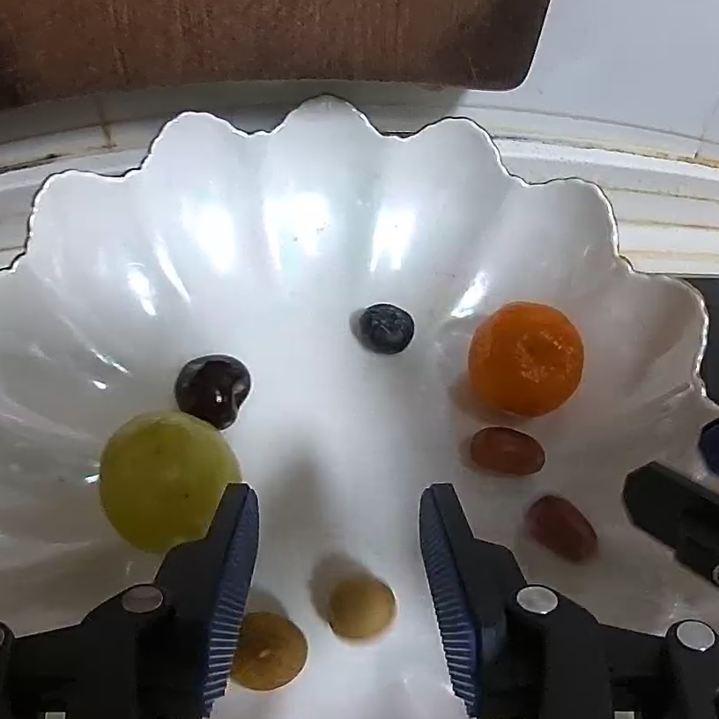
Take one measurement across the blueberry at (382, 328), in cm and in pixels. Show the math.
Actual size: about 2.3 cm
Endpoints: (359, 328), (414, 328)
Size in the image = 414 - 359 = 55 px
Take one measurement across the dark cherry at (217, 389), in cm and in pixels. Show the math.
Actual size: about 2.6 cm
Endpoints: (180, 370), (243, 402)
Size in the image = sqrt((243 - 180)^2 + (402 - 370)^2) = 71 px
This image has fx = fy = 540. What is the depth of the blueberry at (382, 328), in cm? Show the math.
Depth = focal length * actual size / size in the image = 540 * 2.3 / 55 = 22.6 cm
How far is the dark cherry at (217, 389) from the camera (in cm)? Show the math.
Depth = focal length * actual size / size in the image = 540 * 2.6 / 71 = 19.8 cm
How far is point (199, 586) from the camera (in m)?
0.085
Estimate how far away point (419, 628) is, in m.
0.169
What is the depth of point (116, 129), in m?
0.228
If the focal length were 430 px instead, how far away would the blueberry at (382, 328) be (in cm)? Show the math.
Depth = focal length * actual size / size in the image = 430 * 2.3 / 55 = 18.0 cm
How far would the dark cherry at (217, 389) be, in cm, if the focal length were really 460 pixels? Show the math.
Depth = focal length * actual size / size in the image = 460 * 2.6 / 71 = 16.8 cm
